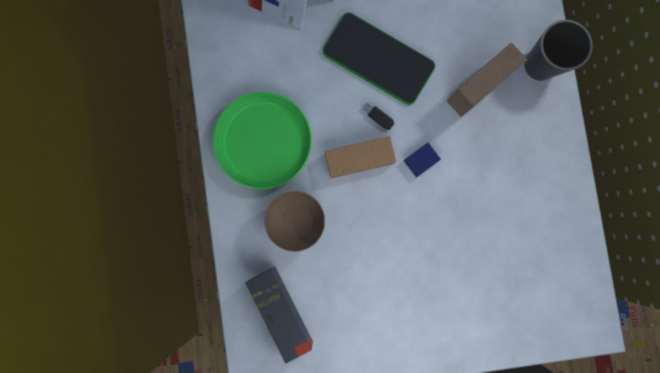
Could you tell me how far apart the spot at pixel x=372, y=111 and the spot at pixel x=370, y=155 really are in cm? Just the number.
7.1

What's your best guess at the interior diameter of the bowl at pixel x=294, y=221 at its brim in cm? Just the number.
8.2

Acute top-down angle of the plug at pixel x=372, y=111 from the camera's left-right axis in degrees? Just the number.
38

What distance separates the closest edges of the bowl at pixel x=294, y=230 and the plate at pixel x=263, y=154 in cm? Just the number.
1.8

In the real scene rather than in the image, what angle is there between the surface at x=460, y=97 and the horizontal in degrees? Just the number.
89

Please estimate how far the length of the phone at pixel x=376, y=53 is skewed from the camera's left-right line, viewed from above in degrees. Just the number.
31

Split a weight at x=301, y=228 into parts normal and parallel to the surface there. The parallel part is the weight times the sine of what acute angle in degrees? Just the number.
0

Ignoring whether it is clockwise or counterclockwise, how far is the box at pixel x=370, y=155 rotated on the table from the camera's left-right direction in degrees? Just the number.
13

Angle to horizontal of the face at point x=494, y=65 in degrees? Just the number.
0

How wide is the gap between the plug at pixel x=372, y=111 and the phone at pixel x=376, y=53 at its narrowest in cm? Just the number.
2.6

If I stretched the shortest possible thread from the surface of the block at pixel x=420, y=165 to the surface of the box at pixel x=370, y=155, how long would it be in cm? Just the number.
1.4

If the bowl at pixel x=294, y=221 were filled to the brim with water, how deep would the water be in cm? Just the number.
4.2

